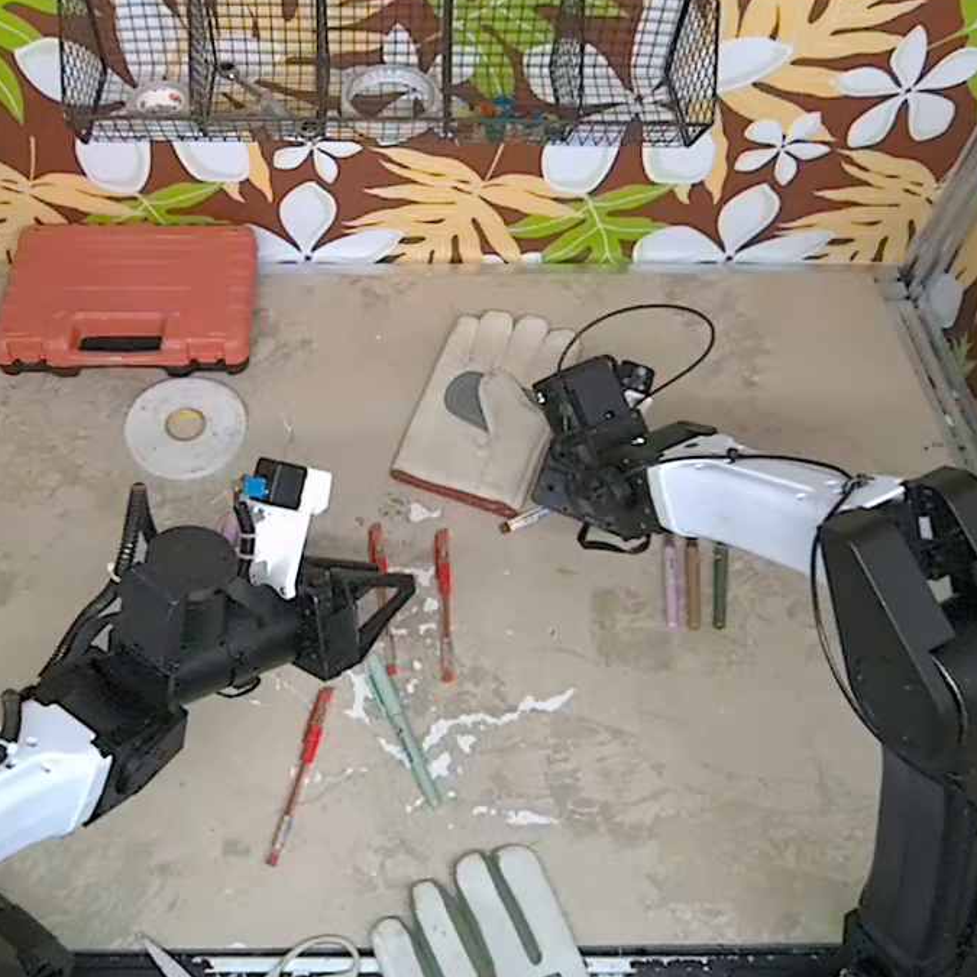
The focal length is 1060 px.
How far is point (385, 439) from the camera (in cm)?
107.8
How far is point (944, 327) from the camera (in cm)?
123.8
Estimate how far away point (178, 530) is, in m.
0.665
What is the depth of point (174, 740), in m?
0.653
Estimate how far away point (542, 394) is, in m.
0.847
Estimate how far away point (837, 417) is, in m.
1.105
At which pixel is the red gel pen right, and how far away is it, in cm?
(443, 573), 97.8 cm
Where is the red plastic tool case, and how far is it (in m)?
(70, 298), 1.129 m
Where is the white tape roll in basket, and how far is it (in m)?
(390, 96), 1.100 m
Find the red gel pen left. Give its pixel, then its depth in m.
(326, 701), 0.907 m
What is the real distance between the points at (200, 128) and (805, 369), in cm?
69.6
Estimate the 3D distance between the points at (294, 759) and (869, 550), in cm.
51.7
